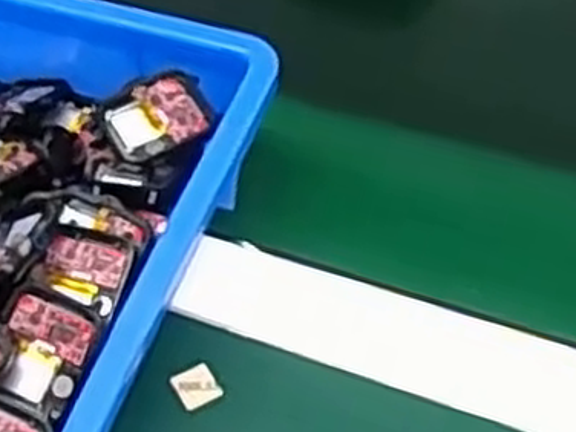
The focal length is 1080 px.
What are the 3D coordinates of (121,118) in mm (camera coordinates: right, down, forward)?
(-67, -39, 433)

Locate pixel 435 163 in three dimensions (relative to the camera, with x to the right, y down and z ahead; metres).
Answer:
(0.074, -0.028, 0.581)

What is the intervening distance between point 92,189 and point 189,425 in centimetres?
9.7

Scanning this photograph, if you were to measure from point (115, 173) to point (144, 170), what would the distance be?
12mm

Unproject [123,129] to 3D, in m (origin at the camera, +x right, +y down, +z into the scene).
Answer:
(-0.066, -0.035, 0.430)

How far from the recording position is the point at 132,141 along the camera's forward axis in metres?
0.428

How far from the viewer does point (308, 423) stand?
0.426 meters

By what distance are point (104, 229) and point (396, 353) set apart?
0.217 meters

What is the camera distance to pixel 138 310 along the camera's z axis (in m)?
0.370

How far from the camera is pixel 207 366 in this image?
1.403ft

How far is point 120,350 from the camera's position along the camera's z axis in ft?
1.178

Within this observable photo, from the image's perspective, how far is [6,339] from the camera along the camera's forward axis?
360 mm

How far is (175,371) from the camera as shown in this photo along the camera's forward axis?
0.424m

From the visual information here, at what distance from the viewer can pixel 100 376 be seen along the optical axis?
353mm

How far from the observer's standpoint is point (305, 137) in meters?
0.572

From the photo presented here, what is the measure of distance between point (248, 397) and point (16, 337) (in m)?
0.102

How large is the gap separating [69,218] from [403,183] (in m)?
0.207
